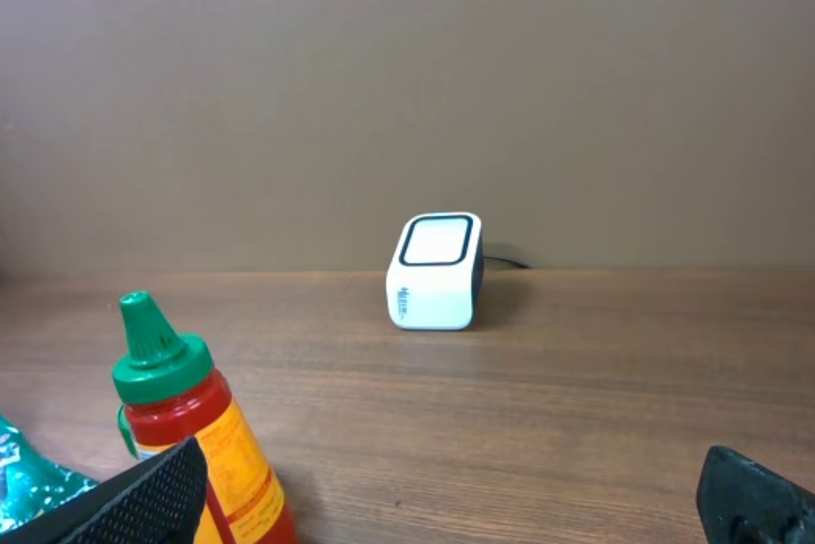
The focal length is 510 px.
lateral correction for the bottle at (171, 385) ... left
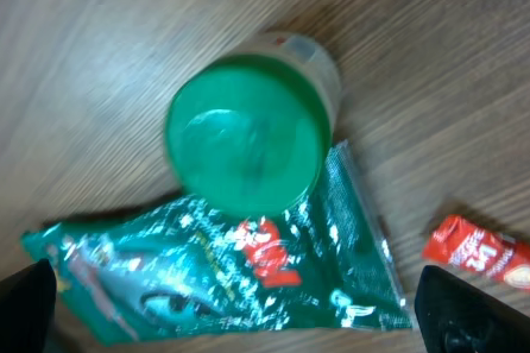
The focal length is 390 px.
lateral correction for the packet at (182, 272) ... left
